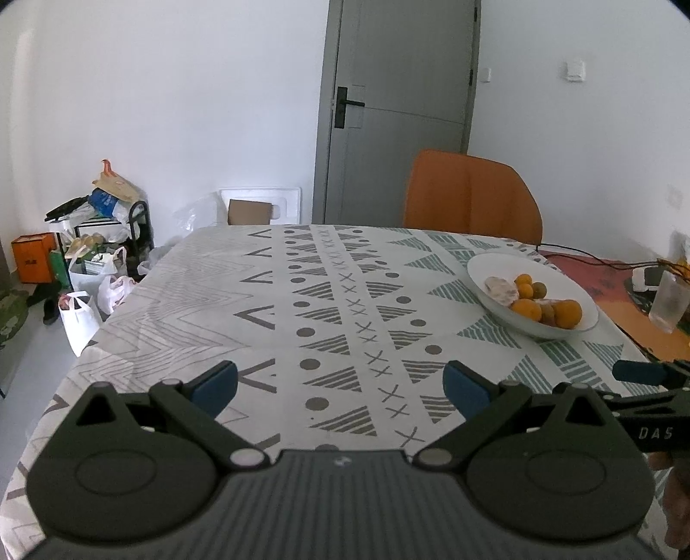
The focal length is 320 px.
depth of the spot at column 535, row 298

15.6 in.

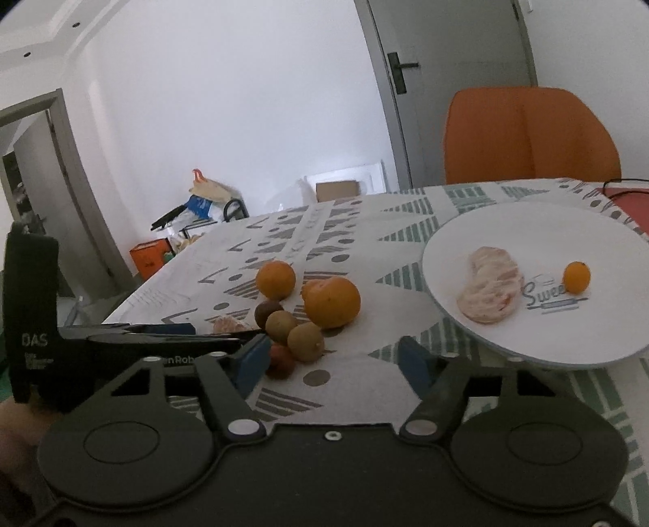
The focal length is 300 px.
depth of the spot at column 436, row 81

49.2 in.

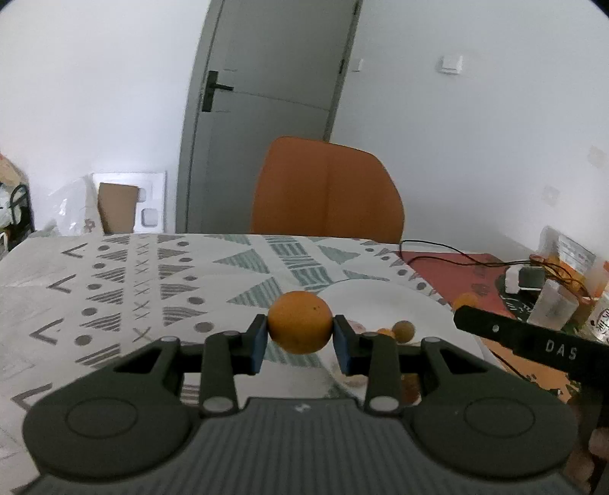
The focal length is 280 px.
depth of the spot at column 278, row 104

56.1 in.

